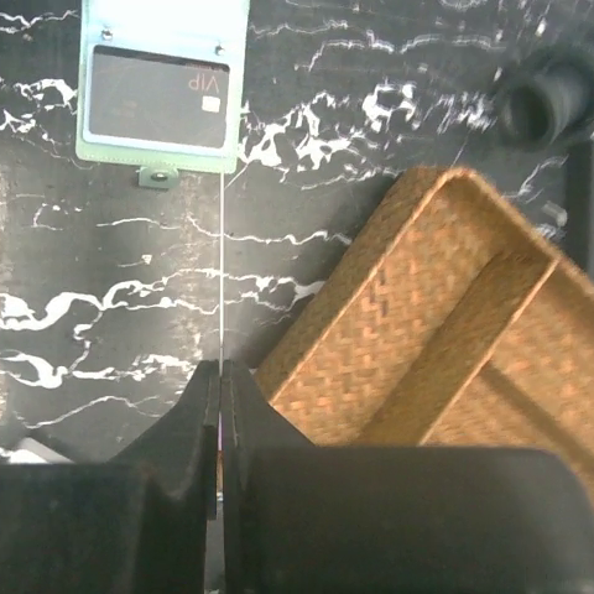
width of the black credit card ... 5.3cm
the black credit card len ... 8.6cm
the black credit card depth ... 33.6cm
